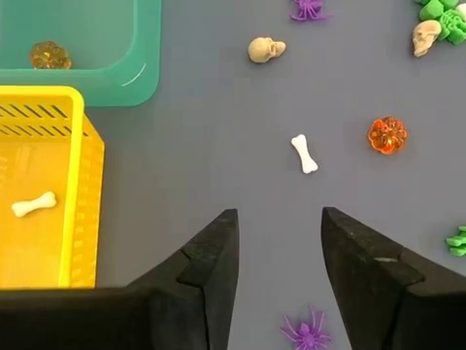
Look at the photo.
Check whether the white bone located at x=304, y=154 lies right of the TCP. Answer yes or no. Yes
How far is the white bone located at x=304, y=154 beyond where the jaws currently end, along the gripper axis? 100 millimetres
